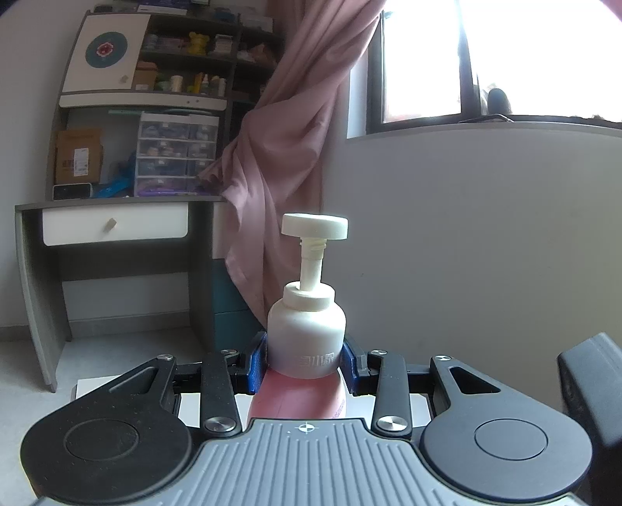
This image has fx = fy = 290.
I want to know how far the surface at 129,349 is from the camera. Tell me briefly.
About 157 cm.

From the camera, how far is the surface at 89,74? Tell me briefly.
Roughly 106 cm from the viewpoint.

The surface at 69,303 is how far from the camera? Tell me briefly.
Roughly 151 cm.

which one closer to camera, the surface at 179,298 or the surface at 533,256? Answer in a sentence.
The surface at 533,256 is closer to the camera.

